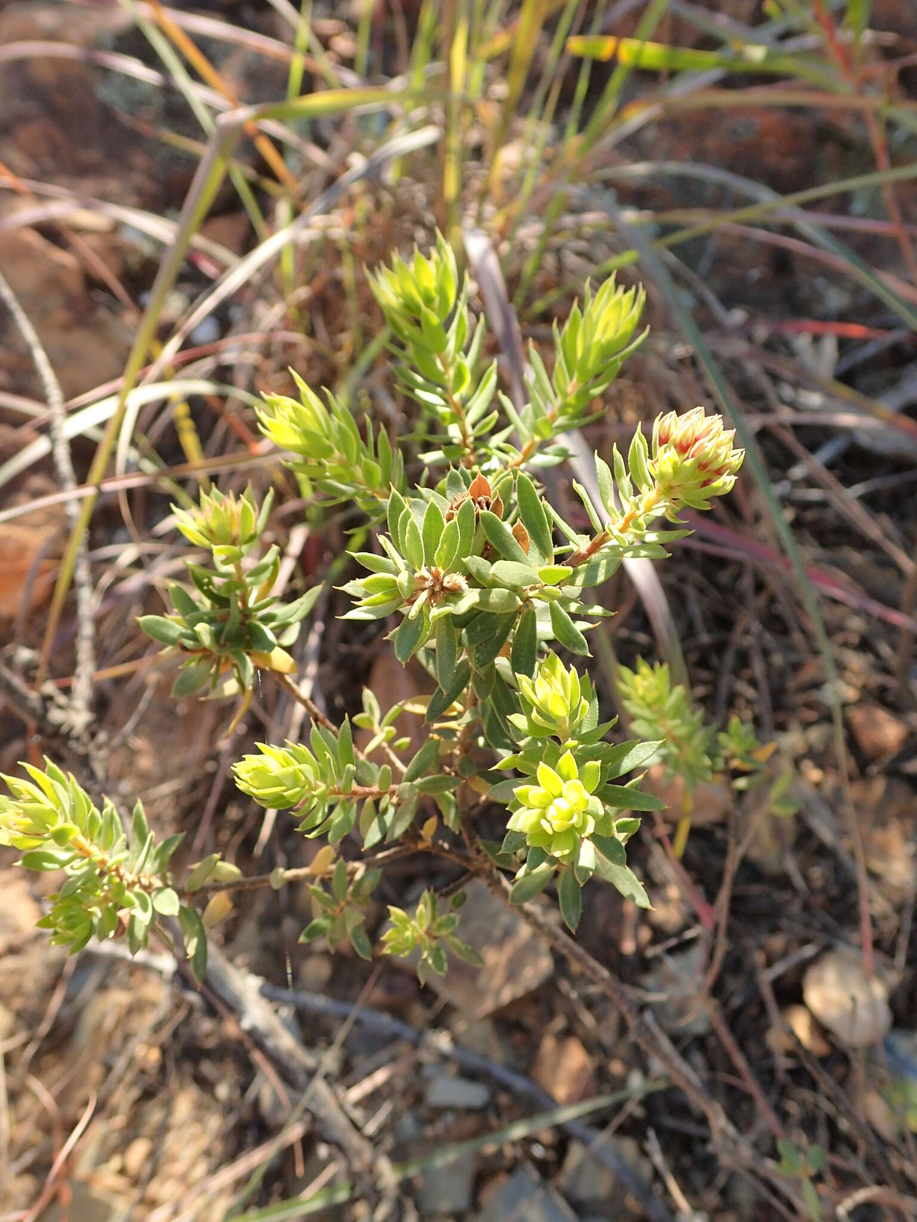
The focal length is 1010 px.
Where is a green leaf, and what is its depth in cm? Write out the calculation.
Pixel: (533, 516)
Endpoints: (520, 472), (549, 560)
Span in the image = √((549 − 520)² + (560 − 472)²) = 93 px
Physical span ≈ 1.8 cm
Depth = focal length × physical span / span in the image = 1010 × 1.8 / 93 = 19.5 cm
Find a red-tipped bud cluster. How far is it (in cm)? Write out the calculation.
Pixel: (695, 457)
Endpoints: (675, 412), (708, 505)
Span in the image = √((708 − 675)² + (505 − 412)²) = 99 px
Physical span ≈ 1.8 cm
Depth = focal length × physical span / span in the image = 1010 × 1.8 / 99 = 18.4 cm
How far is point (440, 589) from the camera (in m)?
0.190
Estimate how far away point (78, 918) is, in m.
0.207
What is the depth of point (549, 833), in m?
0.183
